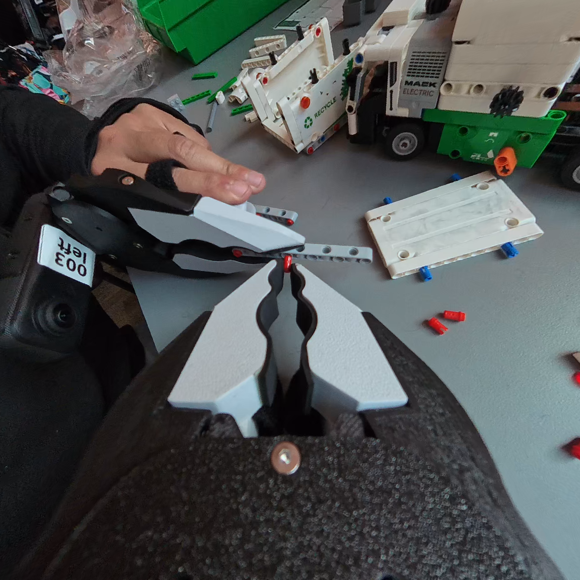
The point at (483, 218) is less than 12 centimetres from camera, true?
=> No.
Give me the depth of the point at (350, 158). Answer in centimetres. Tell me briefly.
=> Somewhere near 21.9 centimetres.
From this vantage point, how far off is the point at (120, 226)? Answer in centimetres. Tell me briefly.
=> Roughly 15.0 centimetres.
Distance from the point at (483, 218) to the point at (350, 158)? Answer in centimetres. Tell me briefly.
=> Looks like 11.9 centimetres.
How far away from the viewer does the point at (240, 210) sit? Answer in centimetres. Tell me briefly.
=> It's 14.2 centimetres away.
